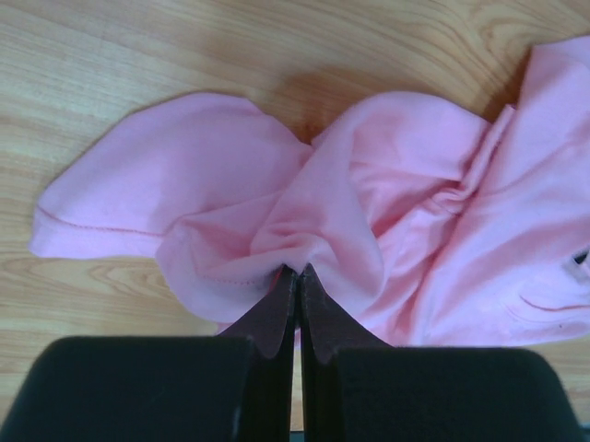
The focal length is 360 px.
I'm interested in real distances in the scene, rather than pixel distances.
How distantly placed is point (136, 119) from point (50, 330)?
0.154 meters

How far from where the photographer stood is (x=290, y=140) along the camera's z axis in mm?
193

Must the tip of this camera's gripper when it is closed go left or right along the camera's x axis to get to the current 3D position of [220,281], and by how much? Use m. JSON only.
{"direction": "left", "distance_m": 0.035}

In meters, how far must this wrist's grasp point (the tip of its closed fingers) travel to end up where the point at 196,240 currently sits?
0.061

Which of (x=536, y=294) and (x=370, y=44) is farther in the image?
(x=536, y=294)

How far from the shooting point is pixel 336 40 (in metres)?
0.181

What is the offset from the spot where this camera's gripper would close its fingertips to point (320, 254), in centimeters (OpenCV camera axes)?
(0.9, -0.7, 0.5)

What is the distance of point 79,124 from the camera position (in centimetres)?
17.2

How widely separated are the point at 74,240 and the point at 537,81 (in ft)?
0.890

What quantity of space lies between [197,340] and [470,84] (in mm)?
230

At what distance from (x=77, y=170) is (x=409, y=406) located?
0.196m

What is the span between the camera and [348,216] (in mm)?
171

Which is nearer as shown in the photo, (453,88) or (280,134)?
(280,134)

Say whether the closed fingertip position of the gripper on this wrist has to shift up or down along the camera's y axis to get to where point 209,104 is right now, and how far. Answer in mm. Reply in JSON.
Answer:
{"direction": "up", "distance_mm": 80}

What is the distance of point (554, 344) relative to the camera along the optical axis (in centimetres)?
40.0

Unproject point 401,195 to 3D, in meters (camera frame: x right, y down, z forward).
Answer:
(0.065, -0.018, 0.233)

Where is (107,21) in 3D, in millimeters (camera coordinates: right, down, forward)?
(-84, -88, 154)

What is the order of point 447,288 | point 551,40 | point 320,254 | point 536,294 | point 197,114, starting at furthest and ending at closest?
point 536,294 → point 447,288 → point 551,40 → point 197,114 → point 320,254

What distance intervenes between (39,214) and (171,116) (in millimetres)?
83

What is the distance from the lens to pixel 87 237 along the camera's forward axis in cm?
18.7

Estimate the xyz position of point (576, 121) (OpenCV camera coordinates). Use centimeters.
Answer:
(16.5, -6.2, 21.3)

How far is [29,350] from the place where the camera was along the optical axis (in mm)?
232

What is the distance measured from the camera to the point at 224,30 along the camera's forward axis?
0.167m

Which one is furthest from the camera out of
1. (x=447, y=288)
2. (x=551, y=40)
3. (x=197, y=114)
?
(x=447, y=288)

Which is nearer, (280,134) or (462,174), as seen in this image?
(280,134)

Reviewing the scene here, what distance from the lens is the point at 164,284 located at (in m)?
0.231

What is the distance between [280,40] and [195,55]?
1.63 inches
